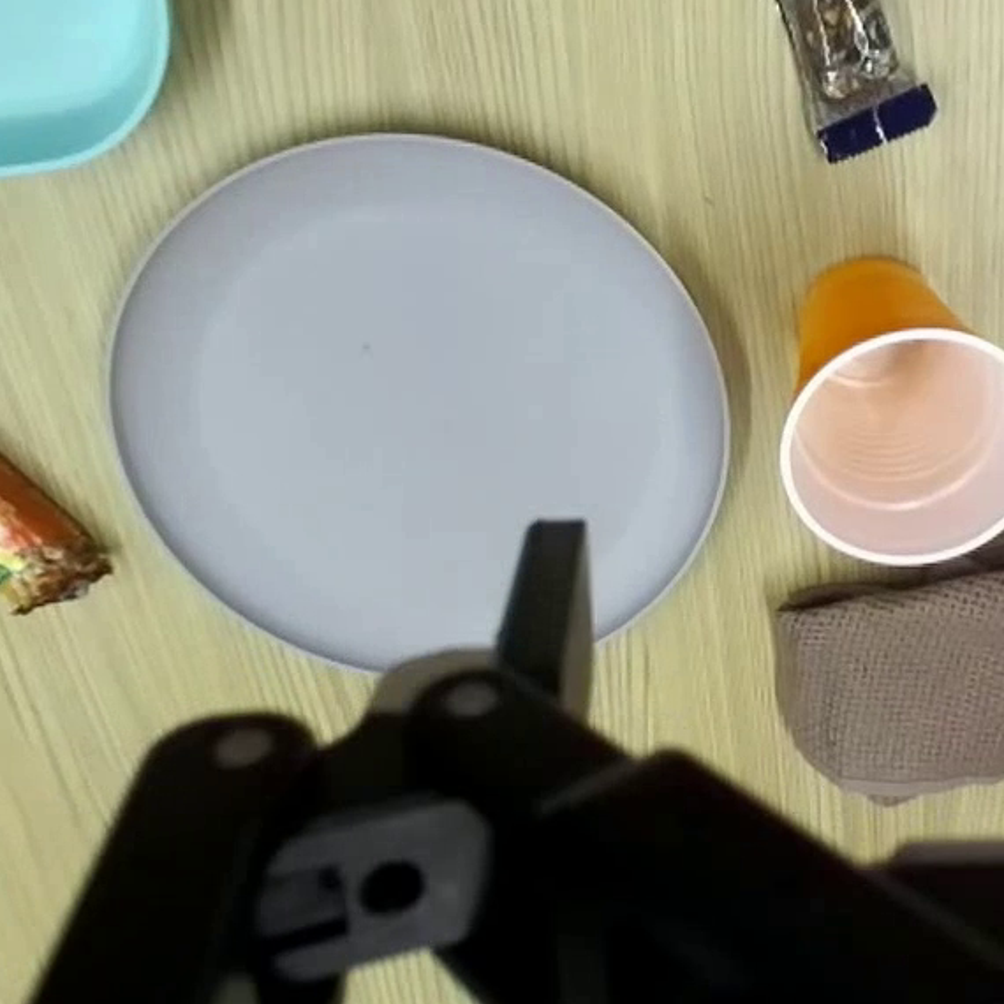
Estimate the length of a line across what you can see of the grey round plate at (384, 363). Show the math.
Real size ≈ 26.6 cm
Edge pixels: (114, 441), (715, 351)
Size in the image = √((715 - 114)² + (441 - 351)²) = 608 px
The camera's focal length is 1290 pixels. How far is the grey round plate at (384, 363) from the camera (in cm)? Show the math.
Distance from the camera = focal length × real size / size in the image = 1290 × 26.6 / 608 = 56.4 cm
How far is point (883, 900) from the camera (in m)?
0.083
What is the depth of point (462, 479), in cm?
58.4
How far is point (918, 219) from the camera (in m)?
0.527
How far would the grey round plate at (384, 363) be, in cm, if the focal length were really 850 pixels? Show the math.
Distance from the camera = focal length × real size / size in the image = 850 × 26.6 / 608 = 37.2 cm
